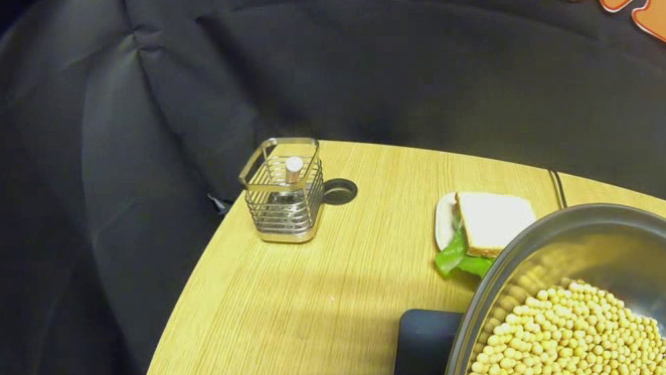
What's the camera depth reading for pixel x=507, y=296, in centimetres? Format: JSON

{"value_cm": 15.6}

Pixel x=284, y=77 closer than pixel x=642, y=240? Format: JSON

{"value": false}

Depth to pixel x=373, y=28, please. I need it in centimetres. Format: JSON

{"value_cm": 40.8}

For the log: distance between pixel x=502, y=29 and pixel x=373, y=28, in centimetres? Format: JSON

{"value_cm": 17.5}

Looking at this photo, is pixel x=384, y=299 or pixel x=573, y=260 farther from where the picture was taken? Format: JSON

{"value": "pixel x=384, y=299"}

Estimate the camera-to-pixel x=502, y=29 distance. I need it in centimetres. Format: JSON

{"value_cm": 35.3}

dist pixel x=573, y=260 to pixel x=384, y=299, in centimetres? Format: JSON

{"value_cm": 18.3}

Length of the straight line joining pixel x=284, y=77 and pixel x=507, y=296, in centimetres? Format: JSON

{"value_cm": 48.4}

